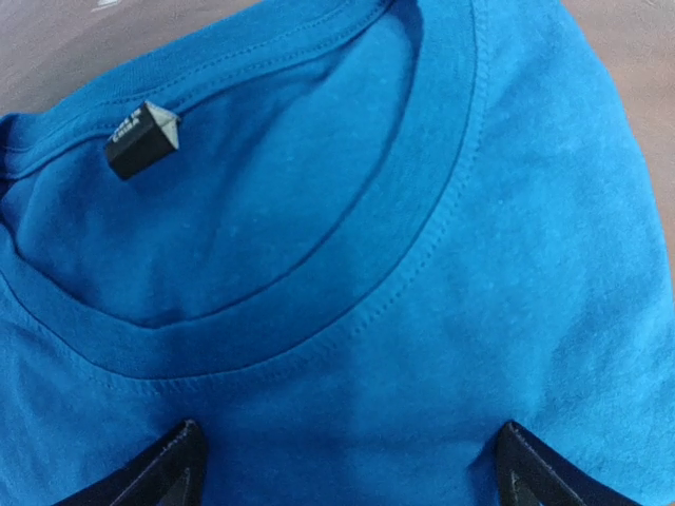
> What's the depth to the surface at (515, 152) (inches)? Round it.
Approx. 4 inches
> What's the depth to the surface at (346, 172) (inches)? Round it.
Approx. 4 inches
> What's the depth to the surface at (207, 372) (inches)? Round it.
Approx. 4 inches
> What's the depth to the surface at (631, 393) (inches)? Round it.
Approx. 4 inches
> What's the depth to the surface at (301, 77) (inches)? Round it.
Approx. 4 inches
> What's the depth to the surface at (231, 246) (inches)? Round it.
Approx. 4 inches
